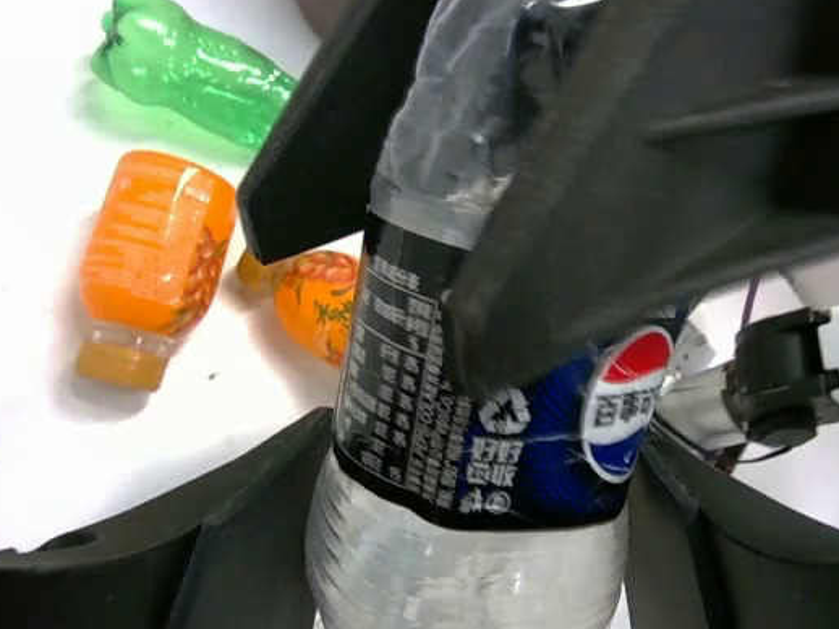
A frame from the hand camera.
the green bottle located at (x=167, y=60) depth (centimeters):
35.2
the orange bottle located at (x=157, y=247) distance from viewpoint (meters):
0.305
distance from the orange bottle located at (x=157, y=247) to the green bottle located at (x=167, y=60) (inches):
4.9
